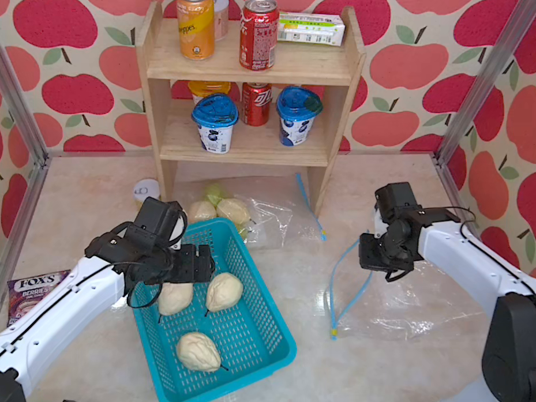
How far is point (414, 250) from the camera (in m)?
0.661
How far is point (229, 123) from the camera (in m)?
0.856
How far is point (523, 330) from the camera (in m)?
0.454
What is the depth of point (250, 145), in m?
0.959
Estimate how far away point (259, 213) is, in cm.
99.9
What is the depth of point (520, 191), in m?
0.962
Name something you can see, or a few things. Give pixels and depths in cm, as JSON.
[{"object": "yellow cup lower shelf", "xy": [198, 90], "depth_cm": 93.2}, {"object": "wooden two-tier shelf", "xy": [258, 147], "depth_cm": 95.5}, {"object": "small red can lower shelf", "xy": [255, 98], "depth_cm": 92.1}]
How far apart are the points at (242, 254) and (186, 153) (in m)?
0.254
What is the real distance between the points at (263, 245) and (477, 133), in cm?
65.5
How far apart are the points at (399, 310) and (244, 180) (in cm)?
50.1
